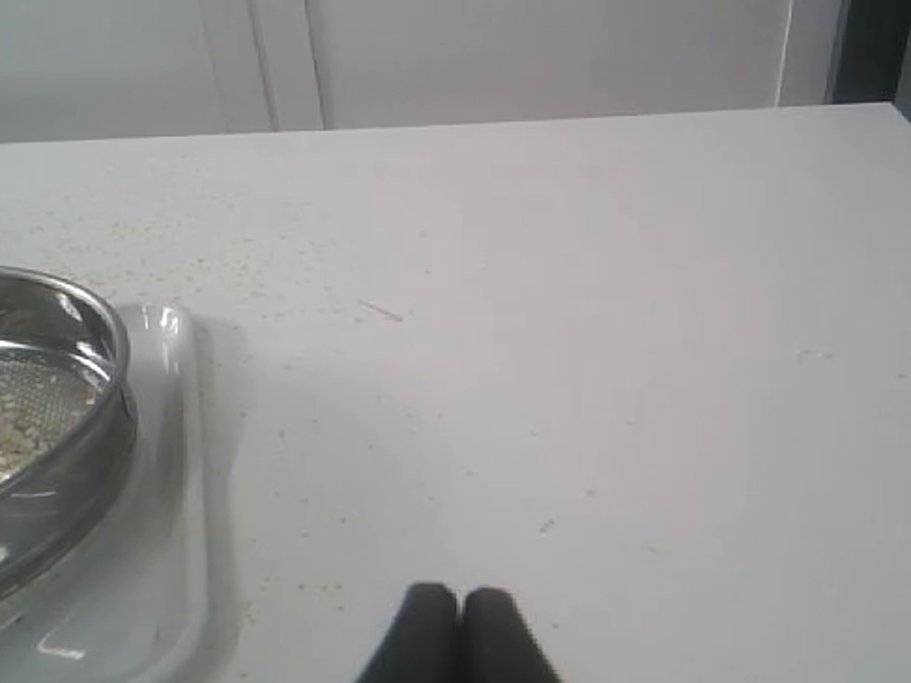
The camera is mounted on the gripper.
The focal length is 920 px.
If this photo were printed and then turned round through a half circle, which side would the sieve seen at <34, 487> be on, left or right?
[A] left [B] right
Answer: B
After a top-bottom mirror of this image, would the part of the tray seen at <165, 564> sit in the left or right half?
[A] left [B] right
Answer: A
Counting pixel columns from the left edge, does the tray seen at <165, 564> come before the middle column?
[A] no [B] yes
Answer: B
